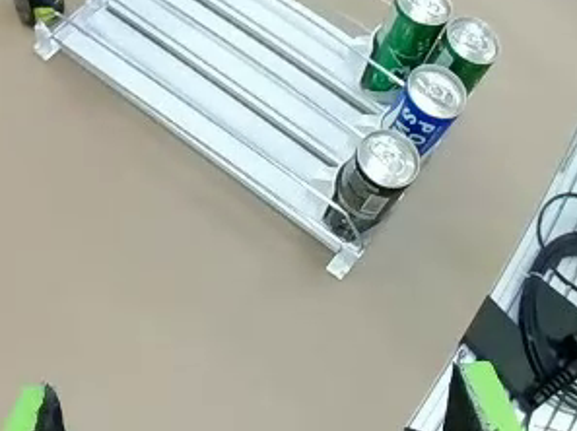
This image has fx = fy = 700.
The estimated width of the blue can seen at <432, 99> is 4.5 centimetres.
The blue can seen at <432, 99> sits 53.9 centimetres from the camera.
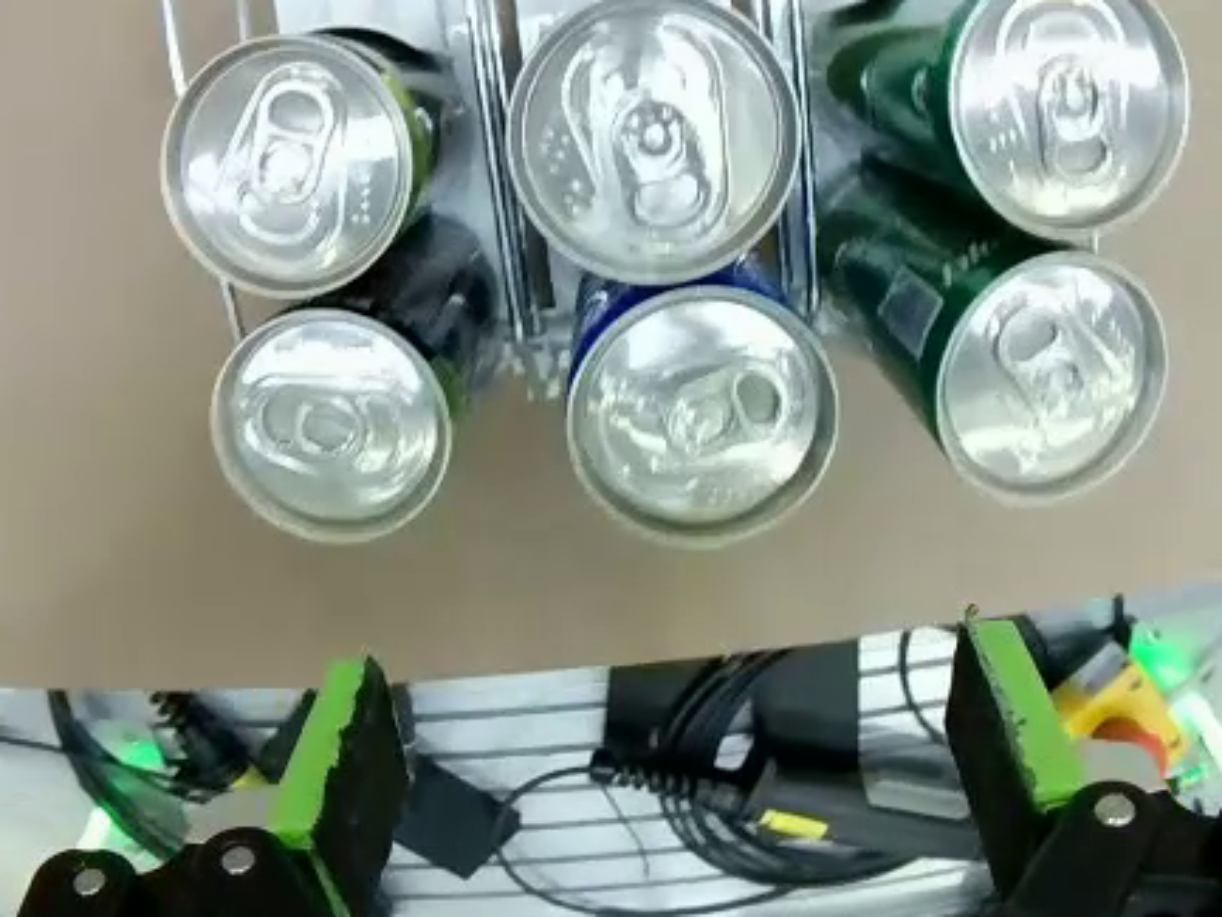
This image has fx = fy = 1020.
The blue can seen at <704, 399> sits 18.7 centimetres from the camera.
